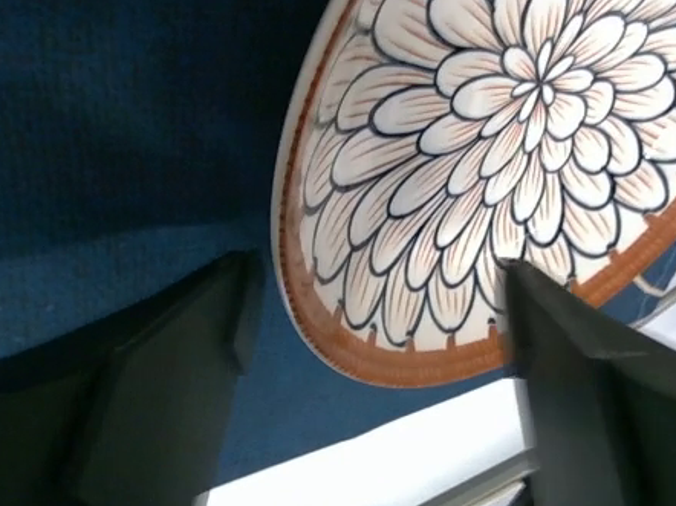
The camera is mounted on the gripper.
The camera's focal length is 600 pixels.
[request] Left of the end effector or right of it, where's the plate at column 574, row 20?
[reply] right
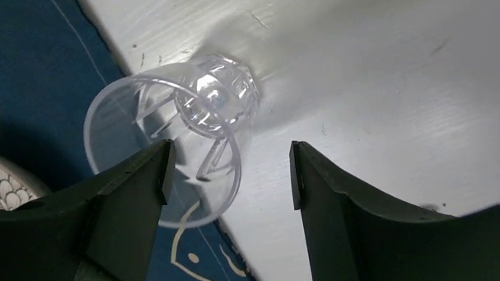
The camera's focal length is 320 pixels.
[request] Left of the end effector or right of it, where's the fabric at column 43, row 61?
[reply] left
